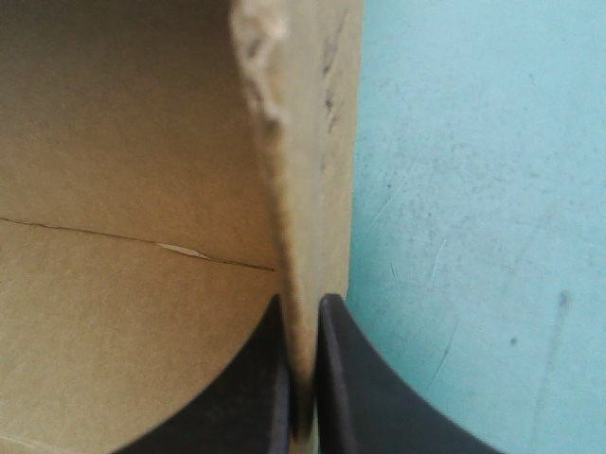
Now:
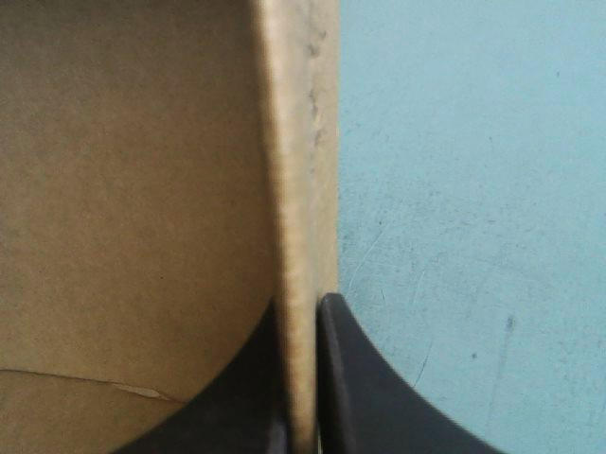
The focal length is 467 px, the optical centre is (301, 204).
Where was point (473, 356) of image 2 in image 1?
[513, 341]
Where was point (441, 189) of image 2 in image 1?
[466, 141]
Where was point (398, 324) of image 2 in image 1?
[413, 304]
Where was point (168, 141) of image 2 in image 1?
out of view
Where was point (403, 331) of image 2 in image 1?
[420, 311]
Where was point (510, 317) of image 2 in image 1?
[564, 292]
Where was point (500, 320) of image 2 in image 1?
[549, 296]
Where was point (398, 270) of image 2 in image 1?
[412, 239]
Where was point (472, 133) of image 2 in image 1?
[505, 72]
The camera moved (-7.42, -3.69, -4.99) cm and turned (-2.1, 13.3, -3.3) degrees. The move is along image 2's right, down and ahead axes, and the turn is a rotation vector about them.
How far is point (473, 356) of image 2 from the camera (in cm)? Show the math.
Match in image 1: (513, 341)
Lens distortion: small
With the camera's turn undone = (513, 341) rotated by (2.1, -13.3, 3.3) degrees = (385, 322)
Shift in x = 385 - 473 = -88 px
Pixels from centre = 385 - 301 = 84 px
Depth = (focal length × move right - pixels from centre × move ahead) / shift = (467 × (-7.42) - 84 × (-4.99)) / (-88) = (-3465.14 - (-419.16)) / (-88) = -3045.98 / (-88) = 34.6 cm
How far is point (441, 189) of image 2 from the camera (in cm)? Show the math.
Match in image 1: (466, 141)
Lens distortion: small
With the camera's turn undone = (466, 141) rotated by (2.1, -13.3, 3.3) degrees = (356, 133)
Shift in x = 356 - 441 = -85 px
Pixels from centre = 356 - 301 = 55 px
Depth = (focal length × move right - pixels from centre × move ahead) / shift = (467 × (-7.42) - 55 × (-4.99)) / (-85) = (-3465.14 - (-274.45)) / (-85) = -3190.69 / (-85) = 37.5 cm
